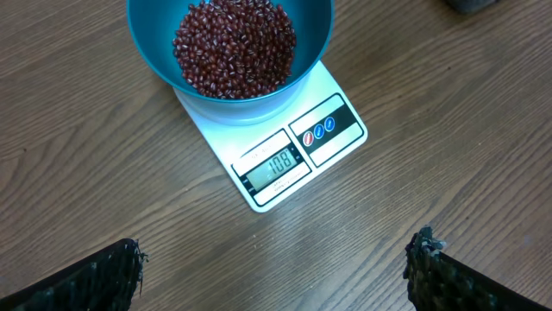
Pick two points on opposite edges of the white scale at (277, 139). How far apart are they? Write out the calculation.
Actual size: about 15.0 cm
Edges: (216, 153), (331, 76)
Size in the image = sqrt((331 - 216)^2 + (153 - 76)^2) = 138 px
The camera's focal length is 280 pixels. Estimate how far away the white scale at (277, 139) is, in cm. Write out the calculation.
Distance from the camera = focal length * actual size / size in the image = 280 * 15.0 / 138 = 30.4 cm
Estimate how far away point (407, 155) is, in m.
0.323
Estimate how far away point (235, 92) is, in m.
0.263
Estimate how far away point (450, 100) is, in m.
0.338
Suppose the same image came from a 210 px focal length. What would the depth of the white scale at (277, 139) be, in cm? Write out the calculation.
Distance from the camera = focal length * actual size / size in the image = 210 * 15.0 / 138 = 22.8 cm
